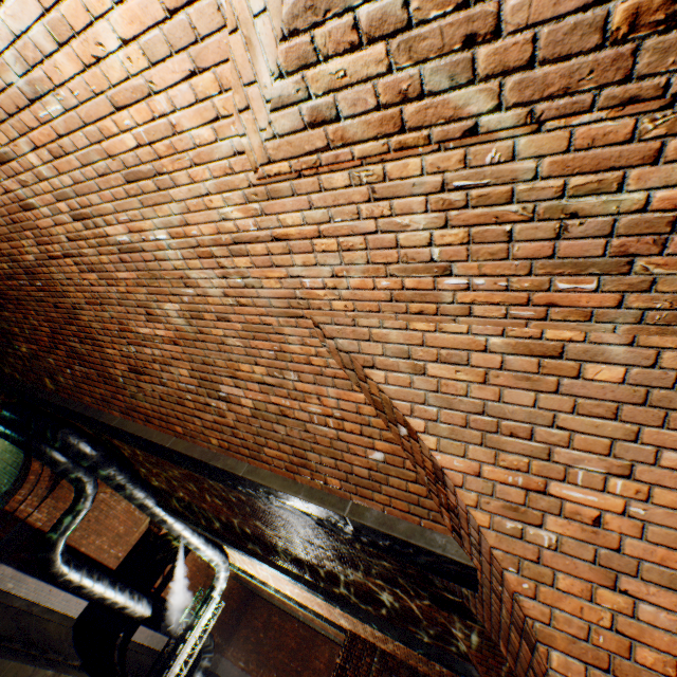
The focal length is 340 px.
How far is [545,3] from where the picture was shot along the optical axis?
33.5 inches

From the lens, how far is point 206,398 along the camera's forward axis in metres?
3.43

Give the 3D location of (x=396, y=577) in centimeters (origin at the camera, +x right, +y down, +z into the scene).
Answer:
(90, 371, 527)

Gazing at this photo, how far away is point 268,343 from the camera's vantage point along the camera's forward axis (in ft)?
8.27

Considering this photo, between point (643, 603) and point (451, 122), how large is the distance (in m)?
2.23

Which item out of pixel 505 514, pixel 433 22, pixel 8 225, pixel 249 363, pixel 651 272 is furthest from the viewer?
pixel 8 225

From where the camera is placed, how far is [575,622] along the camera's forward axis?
65.4 inches

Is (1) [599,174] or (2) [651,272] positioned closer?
(1) [599,174]

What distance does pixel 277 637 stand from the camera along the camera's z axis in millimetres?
18797

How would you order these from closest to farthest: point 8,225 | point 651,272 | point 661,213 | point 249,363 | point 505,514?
point 661,213, point 651,272, point 505,514, point 249,363, point 8,225

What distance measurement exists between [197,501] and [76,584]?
536 centimetres

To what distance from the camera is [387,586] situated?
18.5ft

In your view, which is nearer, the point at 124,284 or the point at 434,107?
the point at 434,107

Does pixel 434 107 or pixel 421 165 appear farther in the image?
pixel 421 165

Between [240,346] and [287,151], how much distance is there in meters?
1.62

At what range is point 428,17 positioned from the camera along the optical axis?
3.10 feet

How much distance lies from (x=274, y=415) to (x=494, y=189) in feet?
7.91

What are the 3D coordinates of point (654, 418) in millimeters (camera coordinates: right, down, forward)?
(1338, 338, 1435)

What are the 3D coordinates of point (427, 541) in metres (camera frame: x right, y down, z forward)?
(0.69, 1.56, 2.60)

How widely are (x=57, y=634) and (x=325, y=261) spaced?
1677cm

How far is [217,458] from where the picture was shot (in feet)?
12.5

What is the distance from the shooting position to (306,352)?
2377 mm

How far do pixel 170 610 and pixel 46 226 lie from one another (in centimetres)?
1543
